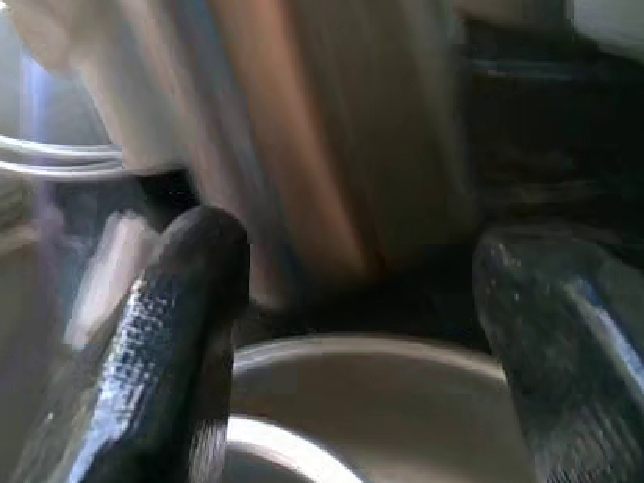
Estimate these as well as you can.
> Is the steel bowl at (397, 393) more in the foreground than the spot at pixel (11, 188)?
yes
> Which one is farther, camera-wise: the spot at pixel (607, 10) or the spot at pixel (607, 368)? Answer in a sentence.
Checking the spot at pixel (607, 10) against the spot at pixel (607, 368), the farther from the camera turns out to be the spot at pixel (607, 10).
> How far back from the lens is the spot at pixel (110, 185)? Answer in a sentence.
The camera sees the spot at pixel (110, 185) at a depth of 0.393 meters.
